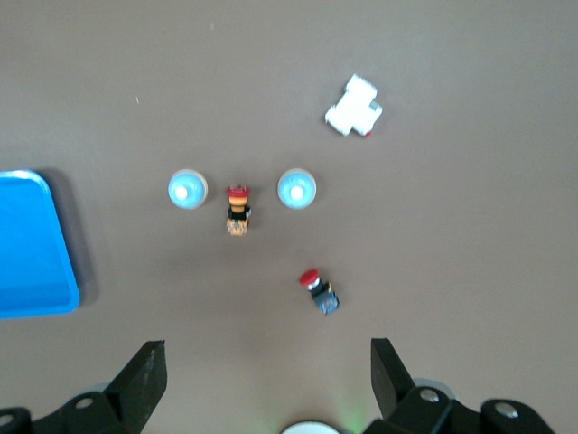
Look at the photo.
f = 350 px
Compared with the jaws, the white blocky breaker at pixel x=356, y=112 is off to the right.
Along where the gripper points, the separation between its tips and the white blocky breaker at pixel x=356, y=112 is 0.38 metres.
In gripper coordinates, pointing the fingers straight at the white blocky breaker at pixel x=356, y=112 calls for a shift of 0.11 metres to the right and 0.18 metres up.
